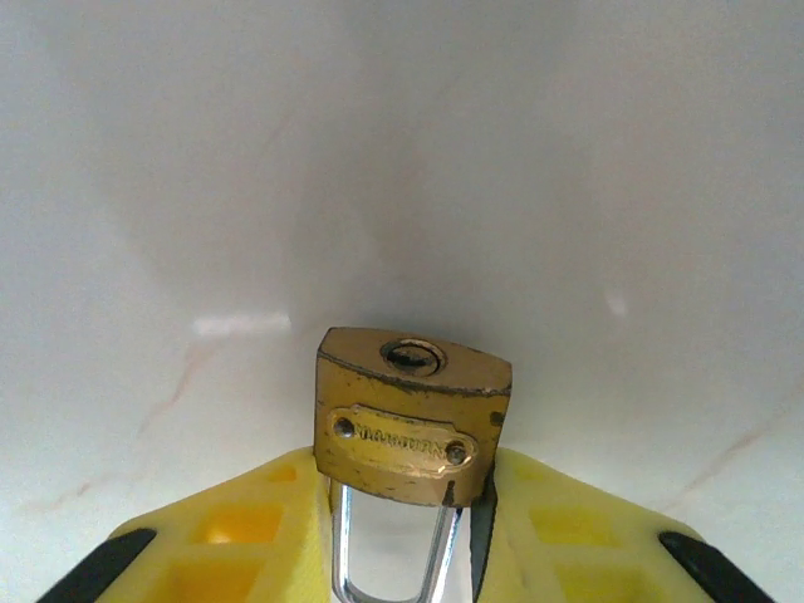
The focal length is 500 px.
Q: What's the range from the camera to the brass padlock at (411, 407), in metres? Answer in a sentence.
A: From where the picture was taken, the brass padlock at (411, 407) is about 0.076 m away.
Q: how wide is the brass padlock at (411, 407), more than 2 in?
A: no
